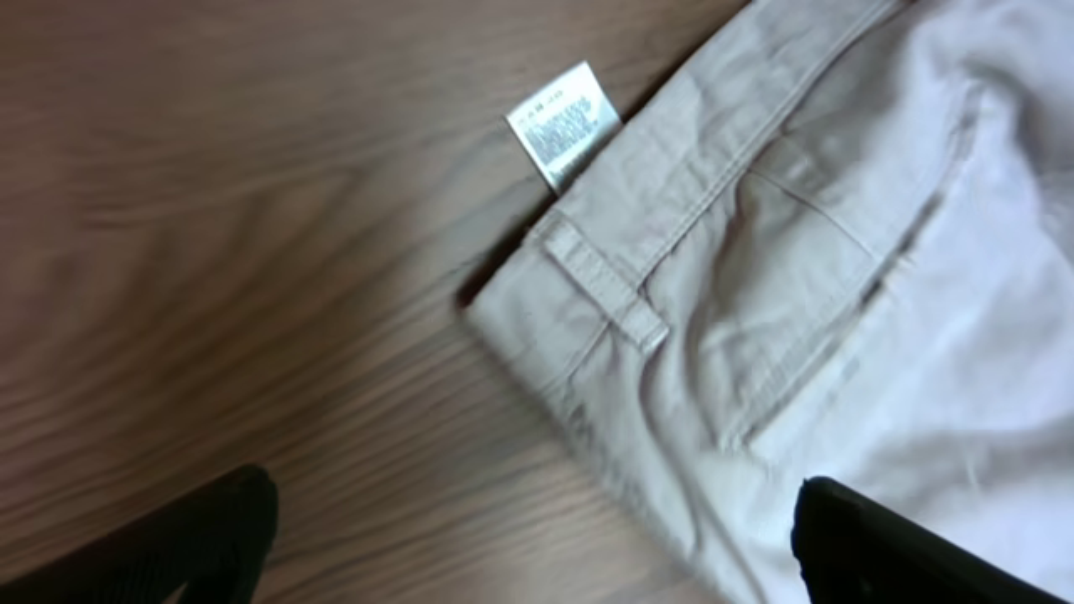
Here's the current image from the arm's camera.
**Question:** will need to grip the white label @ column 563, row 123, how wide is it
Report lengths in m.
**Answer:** 0.038 m

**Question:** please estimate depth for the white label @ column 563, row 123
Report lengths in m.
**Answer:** 0.203 m

